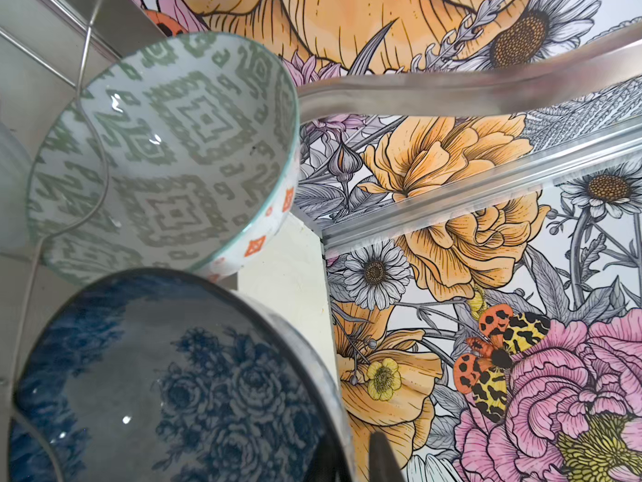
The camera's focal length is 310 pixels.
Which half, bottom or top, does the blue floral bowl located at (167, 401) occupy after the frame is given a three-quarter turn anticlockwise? Top.
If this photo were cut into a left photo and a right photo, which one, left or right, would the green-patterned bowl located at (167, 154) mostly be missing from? Right.
